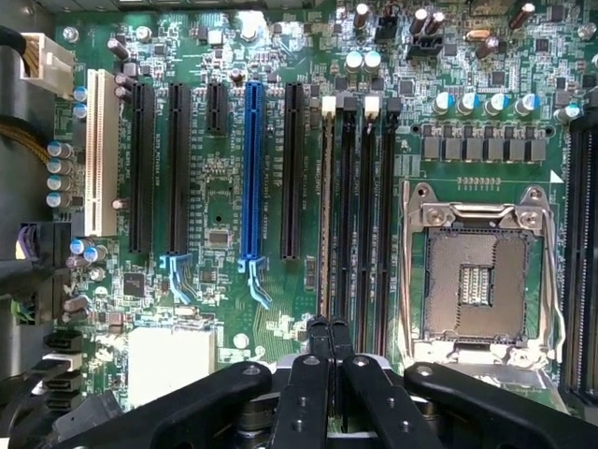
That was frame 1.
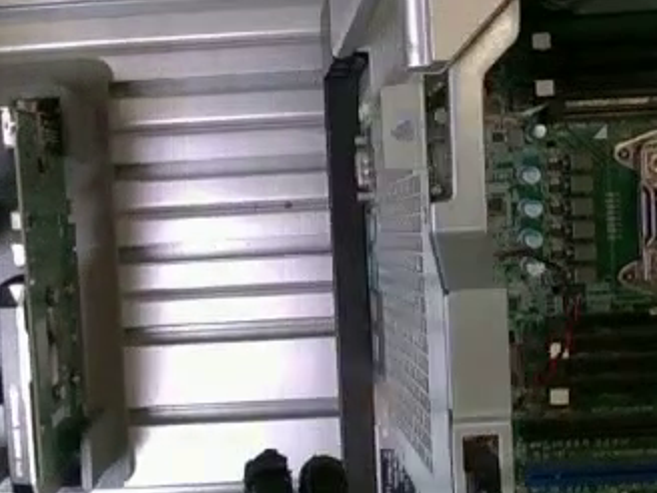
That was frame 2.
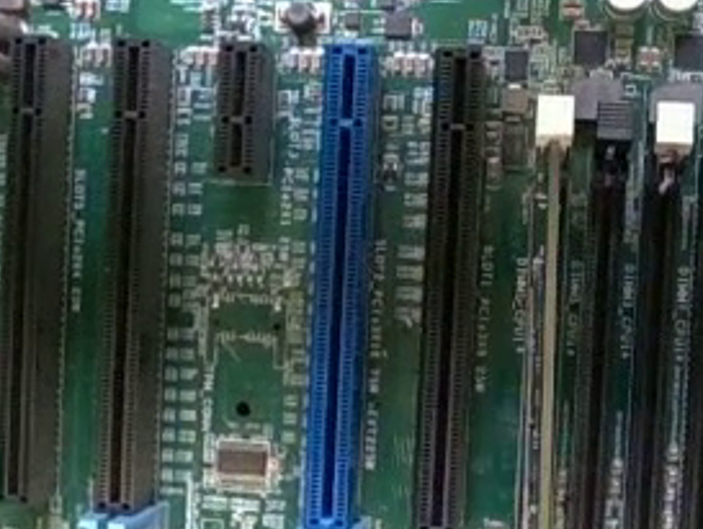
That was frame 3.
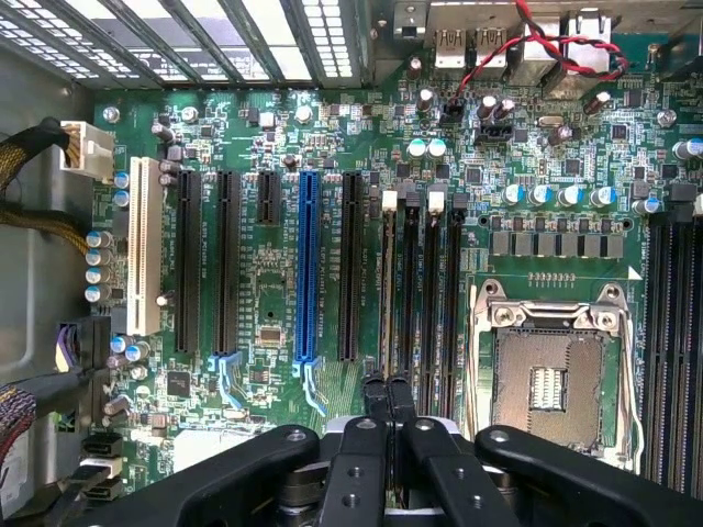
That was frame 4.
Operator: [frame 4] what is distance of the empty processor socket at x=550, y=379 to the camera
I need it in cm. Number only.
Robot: 20.4
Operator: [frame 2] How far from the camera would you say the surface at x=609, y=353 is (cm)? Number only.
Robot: 37.3
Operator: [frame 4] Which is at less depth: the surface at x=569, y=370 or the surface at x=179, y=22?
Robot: surface at x=179, y=22
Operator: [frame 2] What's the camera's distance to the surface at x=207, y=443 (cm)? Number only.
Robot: 37.7
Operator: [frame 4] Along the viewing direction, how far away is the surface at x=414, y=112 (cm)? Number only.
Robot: 20.8
